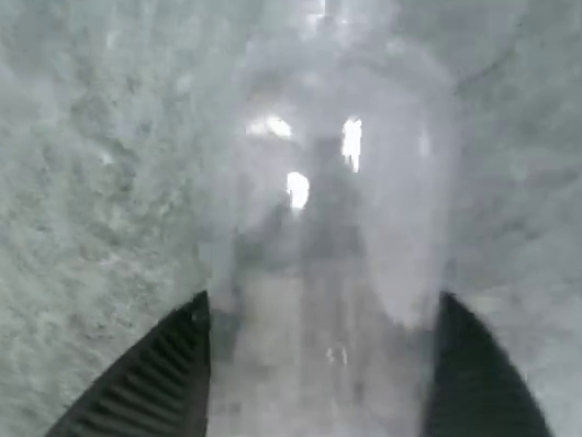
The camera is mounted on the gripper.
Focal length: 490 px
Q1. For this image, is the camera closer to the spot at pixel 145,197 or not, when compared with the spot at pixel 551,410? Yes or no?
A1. yes

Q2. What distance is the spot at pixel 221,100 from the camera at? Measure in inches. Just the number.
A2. 4.2

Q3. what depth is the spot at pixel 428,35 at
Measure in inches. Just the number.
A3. 4.0

